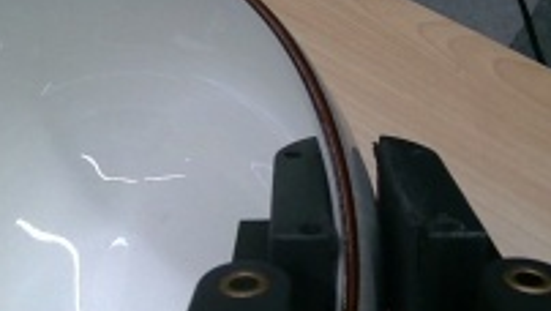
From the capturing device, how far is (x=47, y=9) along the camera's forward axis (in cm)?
14.9

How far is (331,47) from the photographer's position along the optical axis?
0.340 meters

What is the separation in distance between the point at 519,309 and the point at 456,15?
114.1 centimetres

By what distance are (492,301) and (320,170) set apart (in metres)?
0.034

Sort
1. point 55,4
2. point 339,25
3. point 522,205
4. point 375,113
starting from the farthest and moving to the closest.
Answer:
point 339,25 > point 375,113 > point 522,205 > point 55,4

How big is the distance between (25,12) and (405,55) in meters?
0.228

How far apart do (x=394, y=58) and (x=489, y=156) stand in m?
0.077

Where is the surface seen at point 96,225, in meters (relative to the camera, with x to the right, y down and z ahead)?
(-0.053, 0.021, 0.180)

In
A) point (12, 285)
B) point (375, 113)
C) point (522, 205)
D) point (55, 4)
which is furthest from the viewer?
point (375, 113)

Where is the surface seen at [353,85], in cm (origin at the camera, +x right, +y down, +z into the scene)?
(4.3, -3.9, 32.6)

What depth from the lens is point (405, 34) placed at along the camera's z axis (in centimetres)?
33.9

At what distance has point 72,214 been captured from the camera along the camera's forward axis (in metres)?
0.180

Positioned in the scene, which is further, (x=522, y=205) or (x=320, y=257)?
(x=522, y=205)

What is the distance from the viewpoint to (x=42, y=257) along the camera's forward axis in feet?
0.589

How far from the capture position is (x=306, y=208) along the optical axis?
3.17 inches

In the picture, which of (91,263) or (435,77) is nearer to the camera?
(91,263)

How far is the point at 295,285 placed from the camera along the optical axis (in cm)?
7.5

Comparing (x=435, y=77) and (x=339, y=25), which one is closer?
(x=435, y=77)

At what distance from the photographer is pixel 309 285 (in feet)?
0.246

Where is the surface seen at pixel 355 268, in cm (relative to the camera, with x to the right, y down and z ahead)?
(1.1, 1.5, 8.1)

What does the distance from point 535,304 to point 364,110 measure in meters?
0.259

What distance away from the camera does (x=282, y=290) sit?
6.7 cm
